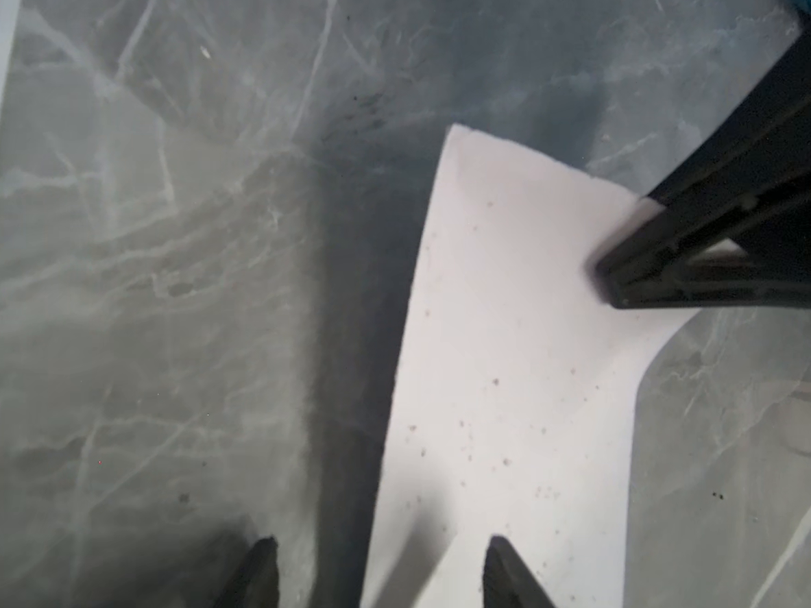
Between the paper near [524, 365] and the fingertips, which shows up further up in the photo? The paper near [524, 365].
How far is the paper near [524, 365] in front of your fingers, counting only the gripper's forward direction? Roughly 48 mm.
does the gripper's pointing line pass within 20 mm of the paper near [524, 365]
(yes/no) No.
